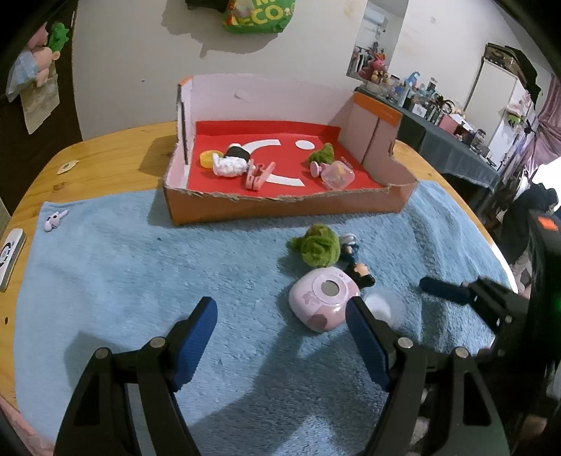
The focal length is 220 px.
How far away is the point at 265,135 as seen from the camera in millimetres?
329

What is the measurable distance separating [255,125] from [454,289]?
1.154ft

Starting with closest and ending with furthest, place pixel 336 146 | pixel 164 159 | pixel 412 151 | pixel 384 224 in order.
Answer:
pixel 384 224 < pixel 164 159 < pixel 336 146 < pixel 412 151

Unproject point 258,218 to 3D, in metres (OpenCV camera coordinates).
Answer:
(-0.022, -0.024, 0.207)

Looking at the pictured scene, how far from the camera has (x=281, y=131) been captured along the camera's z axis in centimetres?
33.4

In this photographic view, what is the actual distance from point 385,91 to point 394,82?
11.7 centimetres

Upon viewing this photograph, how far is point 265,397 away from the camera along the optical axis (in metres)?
0.11

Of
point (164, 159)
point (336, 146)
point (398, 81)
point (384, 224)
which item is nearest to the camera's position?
point (384, 224)

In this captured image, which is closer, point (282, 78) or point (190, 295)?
point (190, 295)

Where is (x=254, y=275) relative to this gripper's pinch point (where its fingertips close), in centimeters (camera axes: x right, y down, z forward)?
(-2.1, -1.0, 3.8)

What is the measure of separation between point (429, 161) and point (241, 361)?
1.10m

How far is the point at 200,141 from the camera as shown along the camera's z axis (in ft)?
0.96

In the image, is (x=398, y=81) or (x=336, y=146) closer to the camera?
(x=336, y=146)

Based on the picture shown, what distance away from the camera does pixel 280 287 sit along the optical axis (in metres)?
0.17

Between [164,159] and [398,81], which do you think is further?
[398,81]

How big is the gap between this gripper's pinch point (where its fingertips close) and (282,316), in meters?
0.03

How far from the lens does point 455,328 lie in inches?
6.22

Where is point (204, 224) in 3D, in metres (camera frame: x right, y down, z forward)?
(-0.071, -0.018, 0.191)

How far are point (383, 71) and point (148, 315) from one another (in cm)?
154.5

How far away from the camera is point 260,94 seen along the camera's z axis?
0.916 feet

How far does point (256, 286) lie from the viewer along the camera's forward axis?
0.16 m

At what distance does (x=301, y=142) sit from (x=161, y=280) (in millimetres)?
301

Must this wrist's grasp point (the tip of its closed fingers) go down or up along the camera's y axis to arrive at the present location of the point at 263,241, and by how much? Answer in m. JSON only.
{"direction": "up", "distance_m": 0.037}

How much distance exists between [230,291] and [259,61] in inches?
49.79

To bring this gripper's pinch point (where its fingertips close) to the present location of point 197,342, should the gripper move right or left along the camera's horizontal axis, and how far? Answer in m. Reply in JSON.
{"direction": "left", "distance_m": 0.037}

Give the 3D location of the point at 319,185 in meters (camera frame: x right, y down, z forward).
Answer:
(0.047, -0.071, 0.255)

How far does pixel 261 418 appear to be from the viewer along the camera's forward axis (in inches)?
4.04
